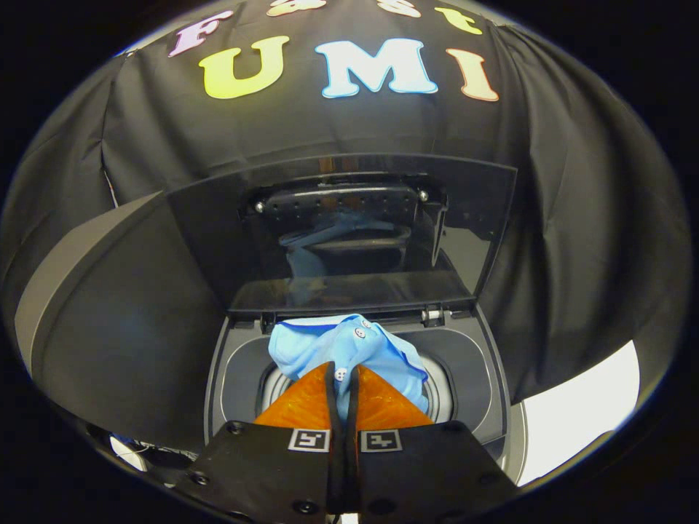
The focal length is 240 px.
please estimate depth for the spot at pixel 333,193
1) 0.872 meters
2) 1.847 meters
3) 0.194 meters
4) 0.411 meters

3

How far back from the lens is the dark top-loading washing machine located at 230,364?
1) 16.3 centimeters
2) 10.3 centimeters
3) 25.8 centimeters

3

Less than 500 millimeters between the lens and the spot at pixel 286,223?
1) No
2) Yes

2

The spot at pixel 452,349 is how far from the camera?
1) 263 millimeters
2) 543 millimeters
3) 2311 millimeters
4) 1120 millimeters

1

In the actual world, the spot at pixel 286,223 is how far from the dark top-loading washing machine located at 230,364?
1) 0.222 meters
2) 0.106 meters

1

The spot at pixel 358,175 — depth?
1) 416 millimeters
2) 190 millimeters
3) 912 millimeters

2

